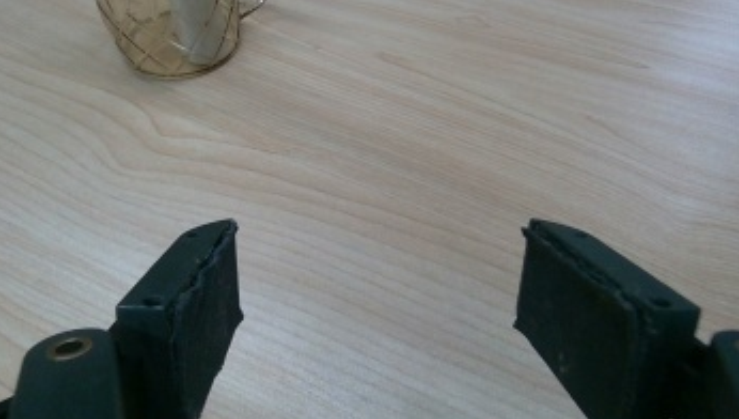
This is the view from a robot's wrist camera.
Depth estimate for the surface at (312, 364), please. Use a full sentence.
By my estimate, the surface at (312, 364) is 16 centimetres from the camera.

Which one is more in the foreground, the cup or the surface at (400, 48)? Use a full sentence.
Between the cup and the surface at (400, 48), the one more in the foreground is the cup.

